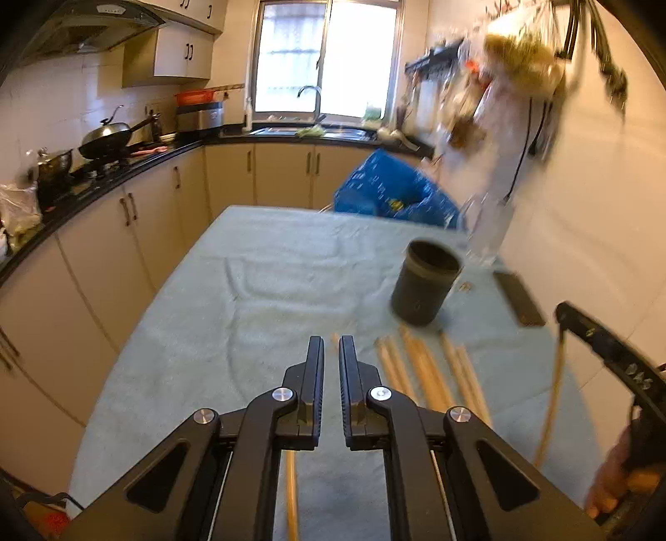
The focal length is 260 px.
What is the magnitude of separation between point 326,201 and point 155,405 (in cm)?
149.3

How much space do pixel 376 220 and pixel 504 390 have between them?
474 mm

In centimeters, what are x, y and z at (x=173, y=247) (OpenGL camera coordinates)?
(-89.3, 17.1, -124.2)

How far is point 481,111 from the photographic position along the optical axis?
21.96 inches

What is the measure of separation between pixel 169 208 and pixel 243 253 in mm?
1035

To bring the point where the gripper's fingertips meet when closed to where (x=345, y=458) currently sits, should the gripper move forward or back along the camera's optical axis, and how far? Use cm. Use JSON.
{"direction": "forward", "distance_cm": 7.0}

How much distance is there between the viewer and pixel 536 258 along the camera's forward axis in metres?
0.537

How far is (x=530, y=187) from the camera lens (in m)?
0.546

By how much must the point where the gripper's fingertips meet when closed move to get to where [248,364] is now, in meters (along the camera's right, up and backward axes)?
(-0.096, -0.065, -0.143)

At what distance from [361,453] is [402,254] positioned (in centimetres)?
38.6

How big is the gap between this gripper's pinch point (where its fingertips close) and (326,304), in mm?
239

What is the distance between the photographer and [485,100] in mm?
526

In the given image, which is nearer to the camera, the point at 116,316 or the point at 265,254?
the point at 265,254

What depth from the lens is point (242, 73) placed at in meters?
1.438

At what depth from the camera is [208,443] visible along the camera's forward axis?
0.052m

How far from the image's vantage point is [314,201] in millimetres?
1564

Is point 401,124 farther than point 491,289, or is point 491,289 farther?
point 401,124

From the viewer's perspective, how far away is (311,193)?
1.529m

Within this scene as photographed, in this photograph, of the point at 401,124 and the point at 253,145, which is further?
the point at 401,124

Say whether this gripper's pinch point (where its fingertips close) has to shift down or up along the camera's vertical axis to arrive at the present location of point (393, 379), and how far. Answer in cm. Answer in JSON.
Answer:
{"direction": "down", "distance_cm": 8.4}

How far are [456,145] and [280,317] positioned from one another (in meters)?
1.099

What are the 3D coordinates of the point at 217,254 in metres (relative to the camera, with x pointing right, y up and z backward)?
(-0.209, 0.042, -0.434)

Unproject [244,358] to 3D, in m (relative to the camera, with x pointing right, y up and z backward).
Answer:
(-0.103, -0.095, -0.280)

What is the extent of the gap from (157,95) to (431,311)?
2134 millimetres

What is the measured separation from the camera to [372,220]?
0.612 metres

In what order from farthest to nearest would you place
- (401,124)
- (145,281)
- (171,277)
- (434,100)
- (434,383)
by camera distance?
(401,124) > (434,100) > (145,281) > (171,277) > (434,383)

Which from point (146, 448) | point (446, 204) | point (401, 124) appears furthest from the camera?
point (401, 124)
